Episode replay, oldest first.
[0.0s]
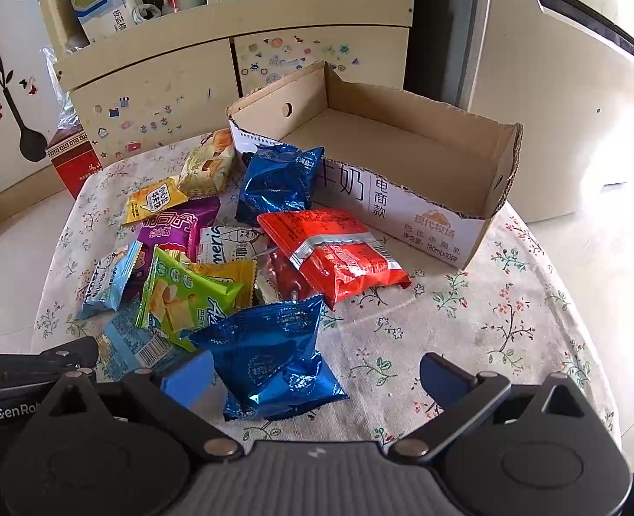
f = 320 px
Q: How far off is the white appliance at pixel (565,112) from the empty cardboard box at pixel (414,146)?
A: 36.1cm.
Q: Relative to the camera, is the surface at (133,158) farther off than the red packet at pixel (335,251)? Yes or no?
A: Yes.
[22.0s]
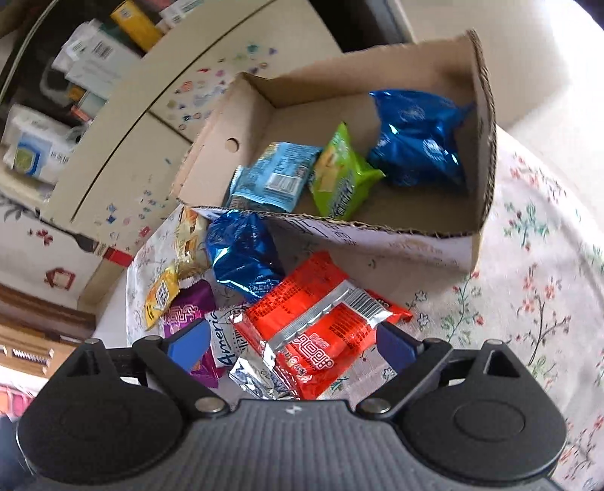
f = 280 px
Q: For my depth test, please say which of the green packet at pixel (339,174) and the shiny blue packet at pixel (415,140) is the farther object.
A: The green packet.
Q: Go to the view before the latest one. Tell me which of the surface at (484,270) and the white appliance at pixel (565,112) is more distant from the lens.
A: The white appliance at pixel (565,112).
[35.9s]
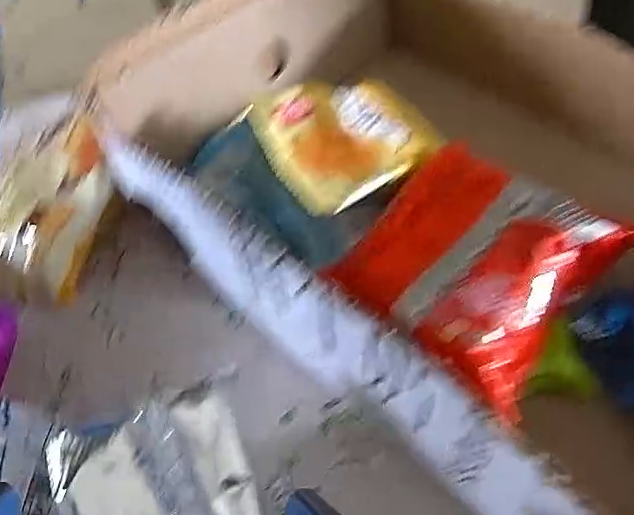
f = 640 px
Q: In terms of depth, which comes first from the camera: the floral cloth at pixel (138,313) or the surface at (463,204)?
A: The surface at (463,204).
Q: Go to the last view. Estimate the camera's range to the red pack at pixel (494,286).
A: 18.8cm.
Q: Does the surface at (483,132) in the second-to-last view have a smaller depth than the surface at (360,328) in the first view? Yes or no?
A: Yes.
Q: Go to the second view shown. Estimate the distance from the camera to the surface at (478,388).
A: 5.4cm.
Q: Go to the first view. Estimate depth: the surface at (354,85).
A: 41.5cm.
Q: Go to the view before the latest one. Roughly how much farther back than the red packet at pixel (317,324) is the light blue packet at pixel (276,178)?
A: 9.0cm.
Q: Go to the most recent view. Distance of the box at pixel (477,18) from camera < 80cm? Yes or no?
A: Yes.
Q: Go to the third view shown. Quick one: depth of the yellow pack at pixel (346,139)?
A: 24.5cm.
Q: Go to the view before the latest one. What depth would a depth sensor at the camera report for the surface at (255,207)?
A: 27.1cm.
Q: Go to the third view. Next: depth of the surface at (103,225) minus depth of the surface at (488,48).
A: -5.8cm.
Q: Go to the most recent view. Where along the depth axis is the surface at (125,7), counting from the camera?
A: 35.6cm.
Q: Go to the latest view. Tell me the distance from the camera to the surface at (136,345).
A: 25.0cm.
